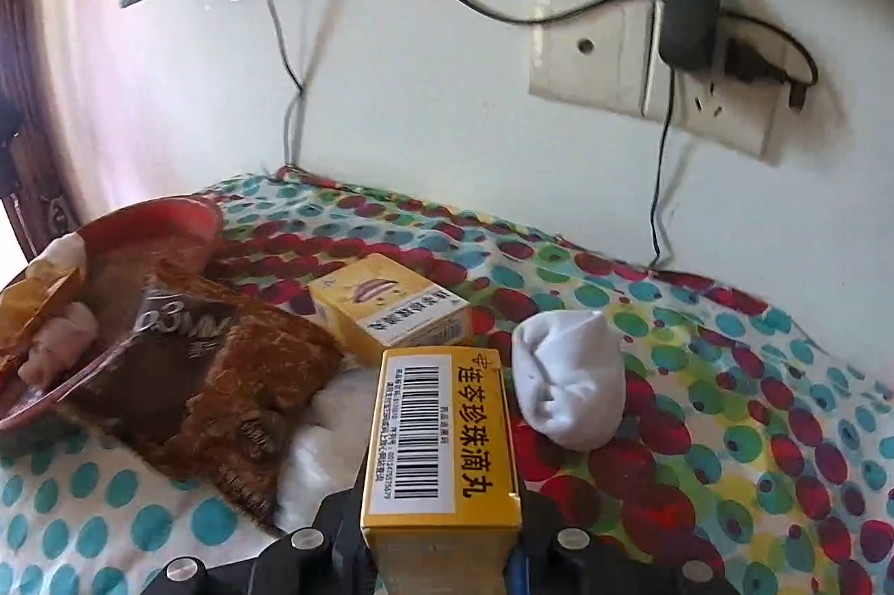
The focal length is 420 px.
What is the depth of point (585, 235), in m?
0.314
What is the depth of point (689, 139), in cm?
21.9
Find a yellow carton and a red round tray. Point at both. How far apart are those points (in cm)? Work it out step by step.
Yellow carton: pixel (442, 503), depth: about 7.7 cm
Red round tray: pixel (116, 226), depth: about 36.1 cm
Gap across the image: about 41.0 cm
Depth gap = 36.1 - 7.7 = 28.4 cm
Straight-line distance = sqrt(gap across the image^2 + depth gap^2) = sqrt(41.0^2 + 28.4^2) = 49.9 cm
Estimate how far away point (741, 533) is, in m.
0.142
